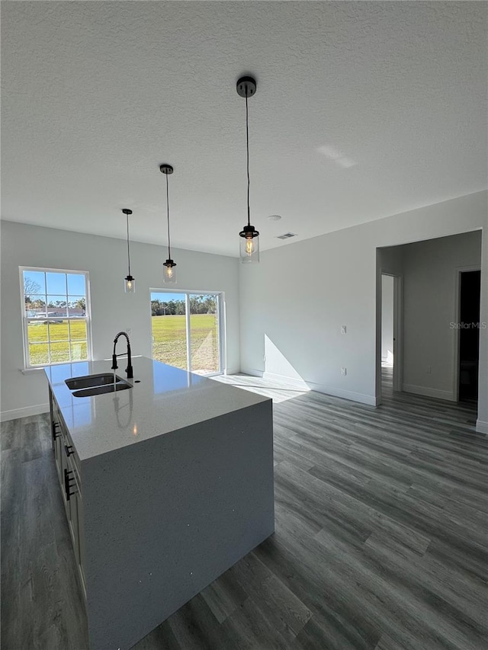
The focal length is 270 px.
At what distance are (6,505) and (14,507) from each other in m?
0.08

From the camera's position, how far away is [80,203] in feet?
10.6

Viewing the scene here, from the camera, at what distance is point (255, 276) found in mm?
6254

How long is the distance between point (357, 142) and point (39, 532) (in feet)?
12.3

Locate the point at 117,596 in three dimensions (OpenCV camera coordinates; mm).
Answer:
(-562, 1209, 1219)

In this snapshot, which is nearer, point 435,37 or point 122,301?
point 435,37

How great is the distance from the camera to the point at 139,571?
1274 mm

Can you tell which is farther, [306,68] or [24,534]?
[24,534]

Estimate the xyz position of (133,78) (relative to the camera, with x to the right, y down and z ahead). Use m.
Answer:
(-0.62, -1.38, 1.53)

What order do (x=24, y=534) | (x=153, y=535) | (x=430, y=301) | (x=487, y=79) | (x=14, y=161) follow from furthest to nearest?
(x=430, y=301) > (x=14, y=161) > (x=24, y=534) > (x=487, y=79) > (x=153, y=535)

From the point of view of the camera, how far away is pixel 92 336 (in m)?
4.56

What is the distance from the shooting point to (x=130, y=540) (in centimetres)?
125

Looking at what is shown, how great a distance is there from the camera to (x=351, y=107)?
1782mm

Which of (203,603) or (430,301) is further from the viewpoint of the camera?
(430,301)

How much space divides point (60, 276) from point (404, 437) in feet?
17.5

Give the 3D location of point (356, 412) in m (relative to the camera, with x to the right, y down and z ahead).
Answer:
(1.64, 1.28, 3.99)

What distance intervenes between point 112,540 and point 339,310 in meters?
4.24

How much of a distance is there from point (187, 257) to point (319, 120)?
432 cm

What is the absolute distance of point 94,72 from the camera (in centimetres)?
149

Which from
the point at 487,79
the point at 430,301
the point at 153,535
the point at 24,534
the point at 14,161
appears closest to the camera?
the point at 153,535

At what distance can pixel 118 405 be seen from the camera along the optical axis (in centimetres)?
173

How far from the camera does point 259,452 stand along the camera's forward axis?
1.79 meters

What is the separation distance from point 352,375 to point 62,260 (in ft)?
16.3
